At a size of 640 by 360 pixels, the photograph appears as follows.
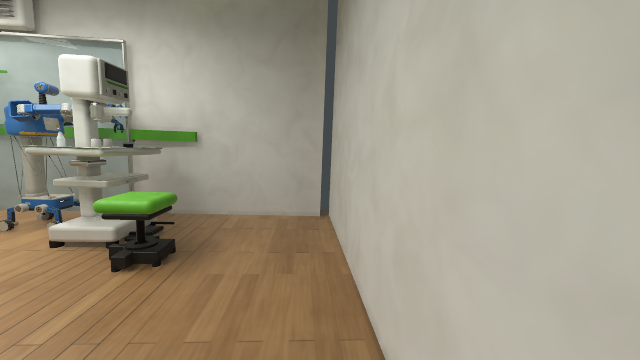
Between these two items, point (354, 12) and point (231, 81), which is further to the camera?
point (231, 81)

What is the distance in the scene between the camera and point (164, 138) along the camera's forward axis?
3360 mm

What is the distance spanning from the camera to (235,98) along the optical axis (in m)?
3.419

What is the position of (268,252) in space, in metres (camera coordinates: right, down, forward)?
(-0.478, 0.674, 2.372)

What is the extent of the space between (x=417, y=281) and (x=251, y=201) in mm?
3006

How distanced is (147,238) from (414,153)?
91.97 inches

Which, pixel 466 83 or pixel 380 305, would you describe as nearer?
pixel 466 83

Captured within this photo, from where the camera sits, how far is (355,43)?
2152mm

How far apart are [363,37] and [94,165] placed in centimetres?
276.2

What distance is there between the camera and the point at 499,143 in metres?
0.546

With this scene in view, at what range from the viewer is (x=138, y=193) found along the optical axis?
2.166m

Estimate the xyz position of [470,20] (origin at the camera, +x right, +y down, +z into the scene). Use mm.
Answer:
(386, -409, 654)

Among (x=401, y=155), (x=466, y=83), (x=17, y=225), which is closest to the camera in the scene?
(x=466, y=83)

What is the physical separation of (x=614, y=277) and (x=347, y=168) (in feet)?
6.685

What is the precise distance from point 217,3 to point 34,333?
361.4cm

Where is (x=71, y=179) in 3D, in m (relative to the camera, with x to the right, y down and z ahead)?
(-2.210, -0.004, 2.271)

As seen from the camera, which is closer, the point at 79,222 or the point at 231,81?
the point at 79,222

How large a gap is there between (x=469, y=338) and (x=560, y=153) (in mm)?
478

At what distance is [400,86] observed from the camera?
1.117 meters

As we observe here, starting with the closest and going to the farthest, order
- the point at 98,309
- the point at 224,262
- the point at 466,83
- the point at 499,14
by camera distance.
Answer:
the point at 499,14 → the point at 466,83 → the point at 98,309 → the point at 224,262

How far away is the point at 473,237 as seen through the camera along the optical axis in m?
0.619

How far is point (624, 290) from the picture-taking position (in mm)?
330

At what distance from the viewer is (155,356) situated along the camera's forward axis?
1176 millimetres
